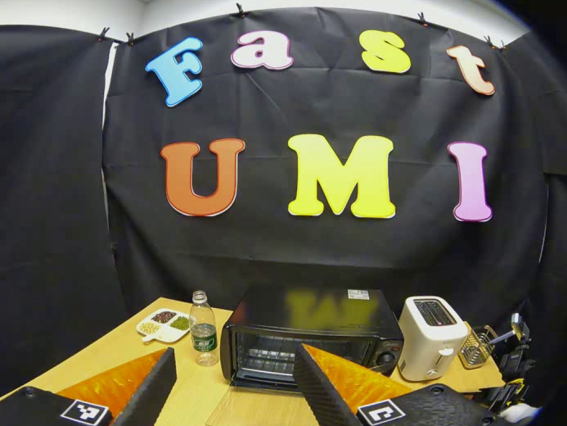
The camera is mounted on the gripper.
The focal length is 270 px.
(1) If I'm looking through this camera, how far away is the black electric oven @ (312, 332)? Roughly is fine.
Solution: roughly 15 in
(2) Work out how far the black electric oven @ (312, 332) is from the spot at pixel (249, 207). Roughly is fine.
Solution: roughly 21 in
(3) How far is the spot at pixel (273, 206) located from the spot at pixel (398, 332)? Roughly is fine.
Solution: roughly 22 in
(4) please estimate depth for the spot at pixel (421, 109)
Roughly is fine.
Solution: roughly 29 in
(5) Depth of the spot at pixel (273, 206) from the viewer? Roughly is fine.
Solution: roughly 32 in
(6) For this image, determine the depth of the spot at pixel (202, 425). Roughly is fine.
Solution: roughly 12 in
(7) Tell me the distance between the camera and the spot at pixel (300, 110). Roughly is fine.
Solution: roughly 31 in
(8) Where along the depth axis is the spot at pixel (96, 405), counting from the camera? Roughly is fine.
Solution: roughly 2 in
